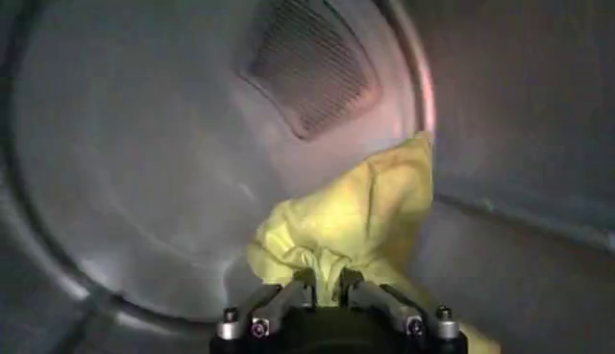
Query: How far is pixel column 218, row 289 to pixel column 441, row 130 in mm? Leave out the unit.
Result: 460
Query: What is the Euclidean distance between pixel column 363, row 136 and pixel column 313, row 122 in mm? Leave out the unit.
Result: 88
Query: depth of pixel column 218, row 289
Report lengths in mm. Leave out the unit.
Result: 544
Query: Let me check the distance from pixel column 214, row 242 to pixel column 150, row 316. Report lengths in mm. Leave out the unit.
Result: 147
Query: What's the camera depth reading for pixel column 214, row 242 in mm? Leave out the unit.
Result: 545
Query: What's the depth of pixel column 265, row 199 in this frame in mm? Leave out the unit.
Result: 545
